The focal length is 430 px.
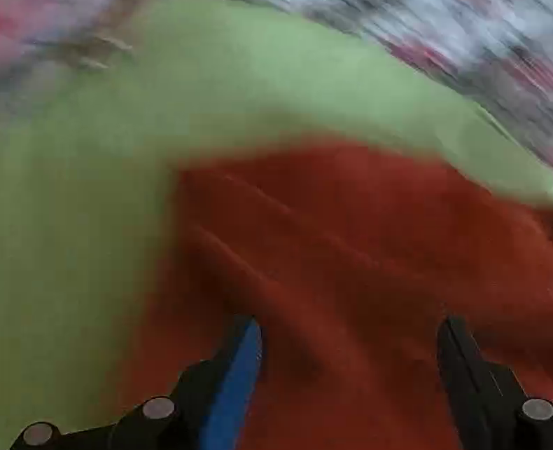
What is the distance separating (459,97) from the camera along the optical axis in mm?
320

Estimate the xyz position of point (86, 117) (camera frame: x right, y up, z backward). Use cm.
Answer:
(-11.2, 6.0, -22.8)

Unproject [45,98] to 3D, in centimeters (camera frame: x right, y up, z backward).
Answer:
(-14.0, 7.2, -22.3)

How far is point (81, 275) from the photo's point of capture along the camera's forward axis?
199 millimetres

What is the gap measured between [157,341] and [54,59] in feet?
0.581

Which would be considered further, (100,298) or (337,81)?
(337,81)

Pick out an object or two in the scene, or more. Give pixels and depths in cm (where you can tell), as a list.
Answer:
- light green sheet (8,234): 19.2 cm
- small rust-red garment (372,276)

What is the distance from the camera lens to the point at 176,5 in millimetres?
266

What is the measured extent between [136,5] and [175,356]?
0.704ft

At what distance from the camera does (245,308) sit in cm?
20.8

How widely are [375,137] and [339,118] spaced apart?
1.16 inches

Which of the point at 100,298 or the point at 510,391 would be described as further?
the point at 100,298

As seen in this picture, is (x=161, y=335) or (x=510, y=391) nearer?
(x=510, y=391)

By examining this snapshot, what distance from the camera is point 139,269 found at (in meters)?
0.210

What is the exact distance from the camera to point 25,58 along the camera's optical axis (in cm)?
21.5

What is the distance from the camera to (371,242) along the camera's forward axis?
0.252m

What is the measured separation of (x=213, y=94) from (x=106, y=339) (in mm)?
157

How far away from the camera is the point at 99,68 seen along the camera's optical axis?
23.9 cm
